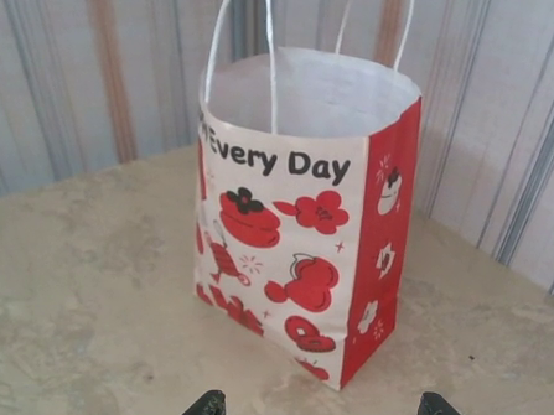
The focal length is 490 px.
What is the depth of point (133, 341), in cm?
50.6
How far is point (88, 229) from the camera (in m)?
0.643
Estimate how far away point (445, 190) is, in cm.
68.8
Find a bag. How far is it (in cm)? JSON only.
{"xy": [329, 119], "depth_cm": 52.2}
